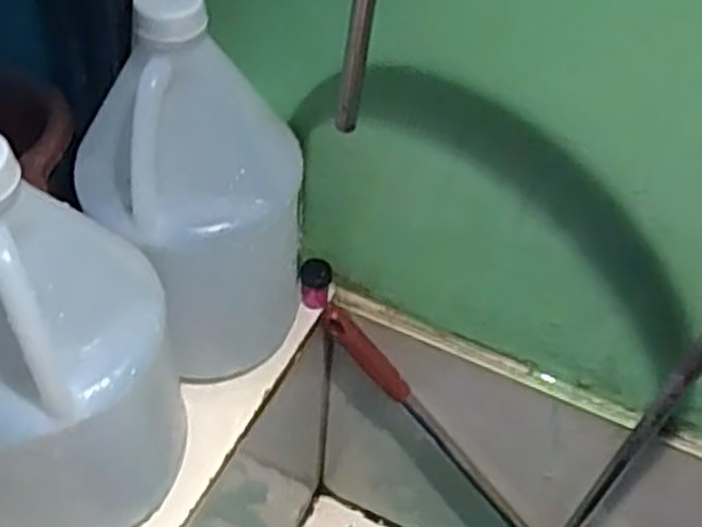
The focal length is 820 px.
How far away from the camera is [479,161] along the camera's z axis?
0.56m

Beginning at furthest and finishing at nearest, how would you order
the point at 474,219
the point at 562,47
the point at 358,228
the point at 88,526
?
1. the point at 358,228
2. the point at 474,219
3. the point at 88,526
4. the point at 562,47

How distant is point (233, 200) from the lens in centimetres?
52.0

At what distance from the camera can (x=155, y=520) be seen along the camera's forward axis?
0.57 metres

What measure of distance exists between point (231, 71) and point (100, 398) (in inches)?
8.26

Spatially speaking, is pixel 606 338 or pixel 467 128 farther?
pixel 606 338

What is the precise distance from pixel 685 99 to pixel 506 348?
0.26 metres

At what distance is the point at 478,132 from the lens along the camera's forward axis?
0.54 metres

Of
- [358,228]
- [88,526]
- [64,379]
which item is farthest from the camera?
[358,228]

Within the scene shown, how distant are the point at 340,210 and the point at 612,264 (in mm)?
213

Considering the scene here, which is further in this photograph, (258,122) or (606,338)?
(606,338)

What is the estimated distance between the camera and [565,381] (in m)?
0.65

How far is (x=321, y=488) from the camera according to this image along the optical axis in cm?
96.6

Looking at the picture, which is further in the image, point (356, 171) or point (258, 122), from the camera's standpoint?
point (356, 171)

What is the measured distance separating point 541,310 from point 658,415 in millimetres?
125

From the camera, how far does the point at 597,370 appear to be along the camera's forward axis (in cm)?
63.9

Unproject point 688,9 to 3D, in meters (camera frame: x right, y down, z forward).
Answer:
(0.180, -0.135, 0.438)

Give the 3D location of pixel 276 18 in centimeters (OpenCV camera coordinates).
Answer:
(-5.1, -16.6, 55.6)

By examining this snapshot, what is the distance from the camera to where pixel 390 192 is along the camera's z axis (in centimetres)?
61.7

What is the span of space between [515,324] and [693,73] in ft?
0.81

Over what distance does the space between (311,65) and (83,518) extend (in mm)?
338

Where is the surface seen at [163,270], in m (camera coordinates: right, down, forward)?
(-0.117, 0.005, 0.511)

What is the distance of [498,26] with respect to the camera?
0.48 metres
